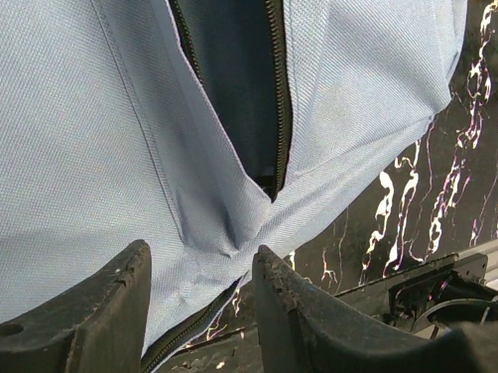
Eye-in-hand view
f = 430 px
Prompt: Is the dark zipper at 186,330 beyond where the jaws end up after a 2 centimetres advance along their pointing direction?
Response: Nope.

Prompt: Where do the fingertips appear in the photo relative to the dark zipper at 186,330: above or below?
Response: Above.

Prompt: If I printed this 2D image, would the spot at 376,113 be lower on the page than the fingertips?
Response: Nope.

